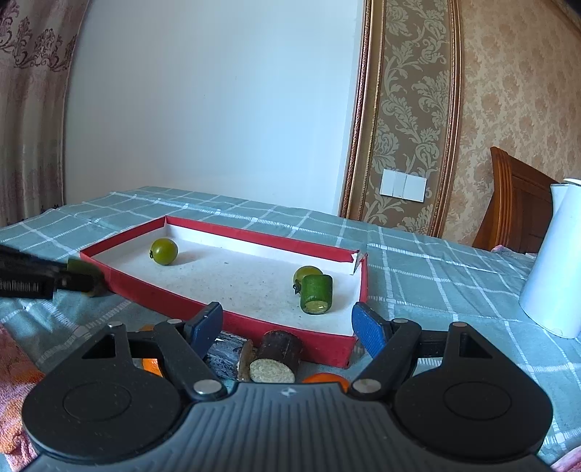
Does a push to the left in the image carry the green tomato at (164,249) away from or toward the green cut fruit at (315,287)?
Options: away from | toward
away from
If the image were rotated by two quarter turns, would the green tomato at (164,249) sit on the left or right?
Options: left | right
right
